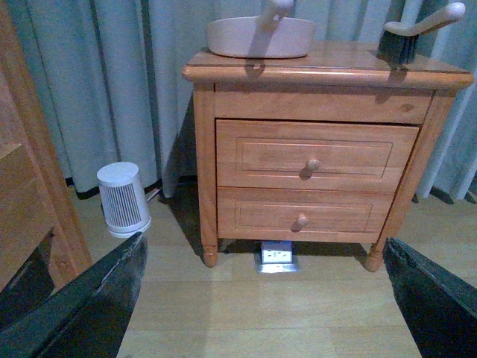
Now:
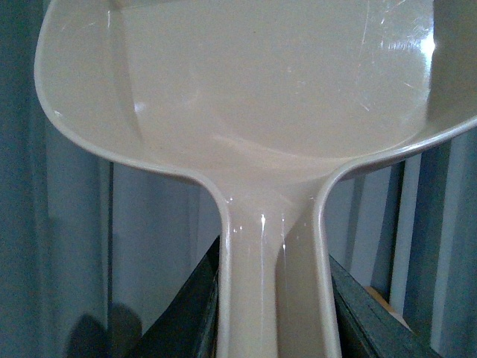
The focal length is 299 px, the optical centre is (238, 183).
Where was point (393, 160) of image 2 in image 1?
out of view
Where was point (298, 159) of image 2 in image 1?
out of view
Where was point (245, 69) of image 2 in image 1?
out of view
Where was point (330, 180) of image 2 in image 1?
moved
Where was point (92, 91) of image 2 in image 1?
out of view
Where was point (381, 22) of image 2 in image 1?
out of view
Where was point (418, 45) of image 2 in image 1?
out of view
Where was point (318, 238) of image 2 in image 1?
moved
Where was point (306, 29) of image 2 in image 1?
out of view
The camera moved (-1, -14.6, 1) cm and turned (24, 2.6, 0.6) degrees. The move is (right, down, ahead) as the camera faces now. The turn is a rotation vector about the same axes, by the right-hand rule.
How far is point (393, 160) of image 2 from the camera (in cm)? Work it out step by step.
In image 1: out of view, so can't triangulate
Estimated depth ≈ 8.5 cm
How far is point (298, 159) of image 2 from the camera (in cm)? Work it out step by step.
In image 1: out of view, so can't triangulate
Estimated depth ≈ 15.6 cm
